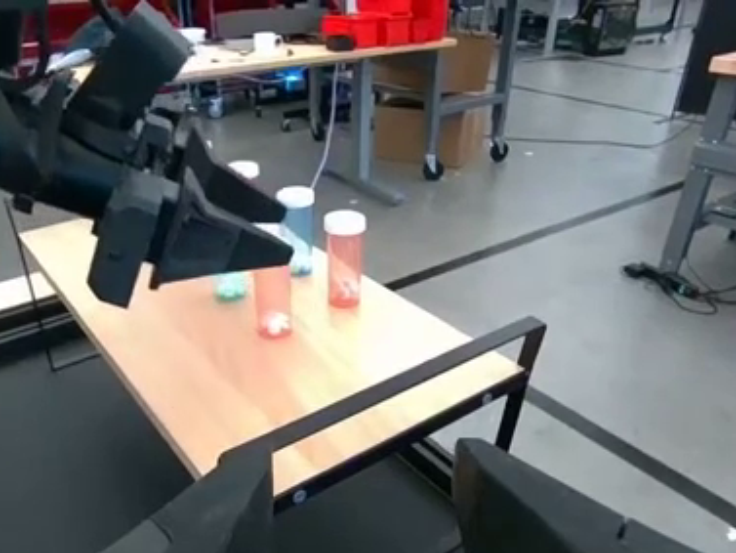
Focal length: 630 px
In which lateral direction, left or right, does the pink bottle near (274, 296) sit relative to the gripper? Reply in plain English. The pink bottle near (274, 296)? left.
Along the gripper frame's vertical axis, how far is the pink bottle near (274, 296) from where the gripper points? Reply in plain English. Go 5.1 cm down.
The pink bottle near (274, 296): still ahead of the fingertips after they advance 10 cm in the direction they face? Yes
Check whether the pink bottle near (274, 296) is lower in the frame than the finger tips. No.
